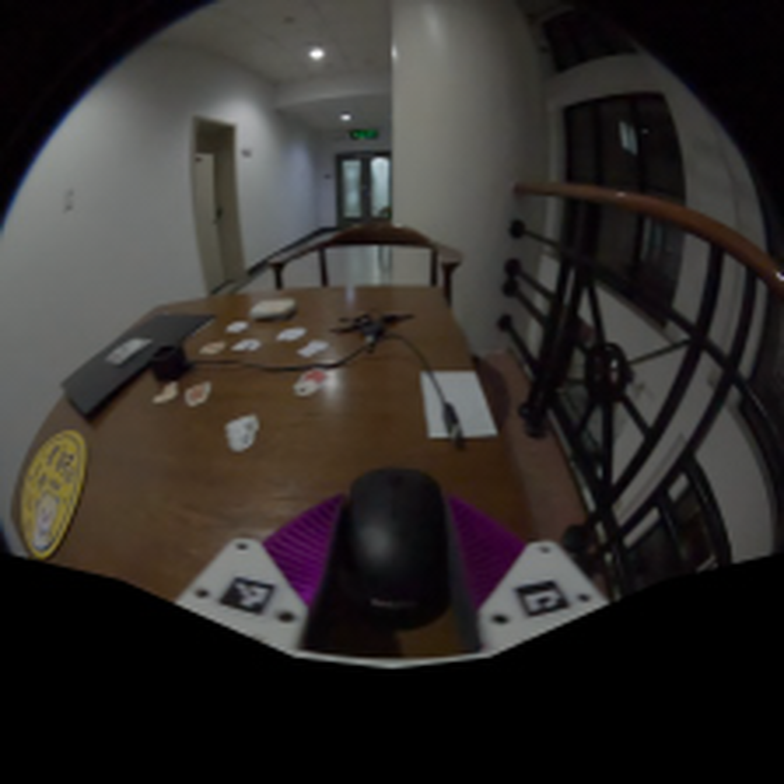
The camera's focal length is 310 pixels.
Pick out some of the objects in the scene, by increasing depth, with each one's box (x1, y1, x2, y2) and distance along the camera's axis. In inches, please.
1. black cable: [382, 332, 466, 448]; 10.5 in
2. white paper sheet: [420, 371, 497, 438]; 12.2 in
3. black cylindrical object: [150, 346, 189, 382]; 12.5 in
4. wooden chair: [270, 220, 462, 304]; 43.5 in

